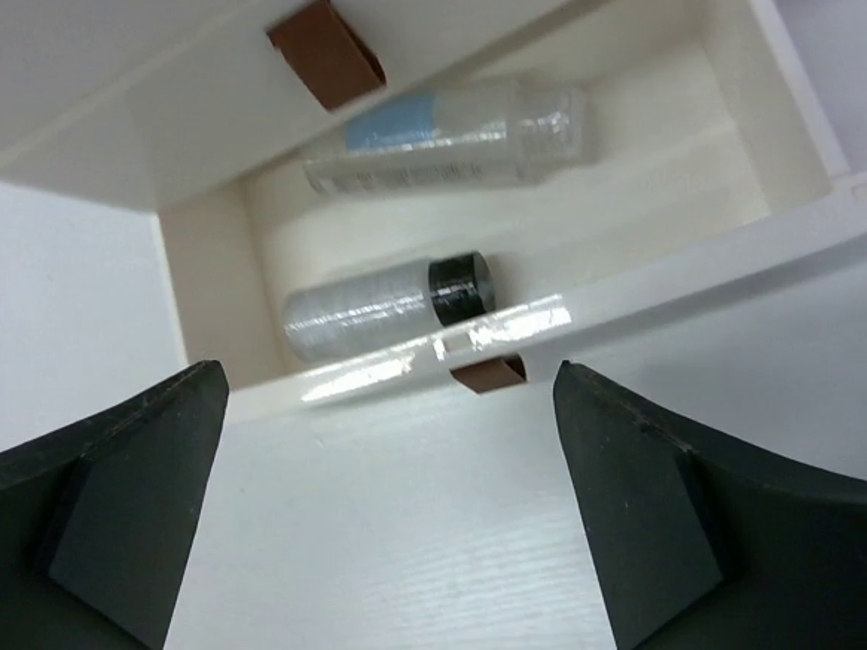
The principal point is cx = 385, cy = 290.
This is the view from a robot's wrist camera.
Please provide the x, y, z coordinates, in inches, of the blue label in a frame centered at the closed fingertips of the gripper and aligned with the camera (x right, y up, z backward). 0.1, 3.6, -3.9
